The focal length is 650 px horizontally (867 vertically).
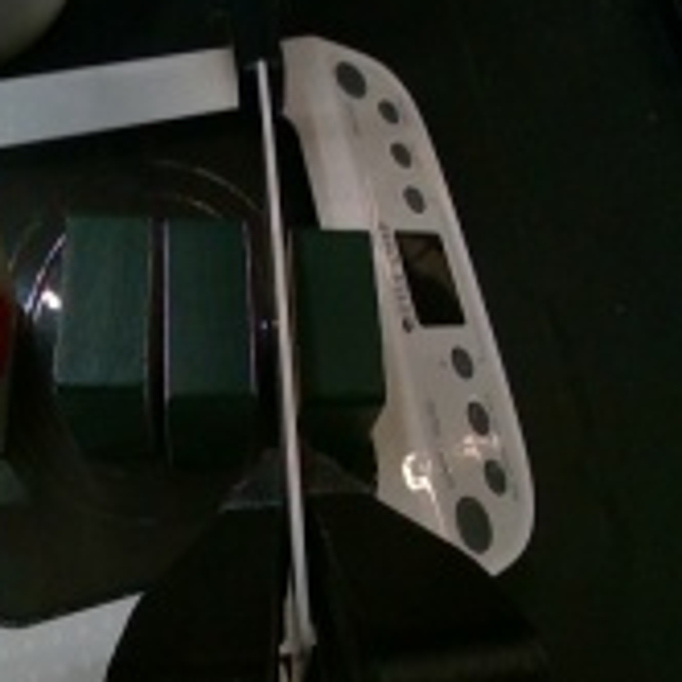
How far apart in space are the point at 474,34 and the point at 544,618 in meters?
0.190

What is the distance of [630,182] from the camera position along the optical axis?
288mm

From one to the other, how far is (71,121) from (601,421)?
20.5cm

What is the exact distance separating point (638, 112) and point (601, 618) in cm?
17.1

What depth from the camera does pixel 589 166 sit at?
0.287 metres

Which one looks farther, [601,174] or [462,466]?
[601,174]

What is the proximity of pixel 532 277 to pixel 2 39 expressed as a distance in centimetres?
21.7

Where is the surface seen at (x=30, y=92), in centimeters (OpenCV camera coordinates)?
(-10.4, -6.3, 21.0)

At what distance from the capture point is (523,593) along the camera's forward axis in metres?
0.221

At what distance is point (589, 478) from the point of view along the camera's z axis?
24.0 cm

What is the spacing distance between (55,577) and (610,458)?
7.57 inches

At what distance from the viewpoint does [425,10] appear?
29.9cm

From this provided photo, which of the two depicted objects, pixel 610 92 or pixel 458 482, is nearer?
pixel 458 482

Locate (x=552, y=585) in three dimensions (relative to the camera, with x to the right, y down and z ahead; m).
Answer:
(0.072, 0.063, 0.224)

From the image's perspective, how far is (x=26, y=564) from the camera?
0.529 ft

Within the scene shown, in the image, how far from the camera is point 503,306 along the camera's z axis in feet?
0.841

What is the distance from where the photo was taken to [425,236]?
0.760 feet

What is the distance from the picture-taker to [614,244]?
27.6 cm

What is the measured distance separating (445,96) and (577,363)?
0.330 feet

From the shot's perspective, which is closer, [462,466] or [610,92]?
[462,466]

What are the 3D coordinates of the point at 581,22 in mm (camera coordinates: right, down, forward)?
(109, -109, 313)
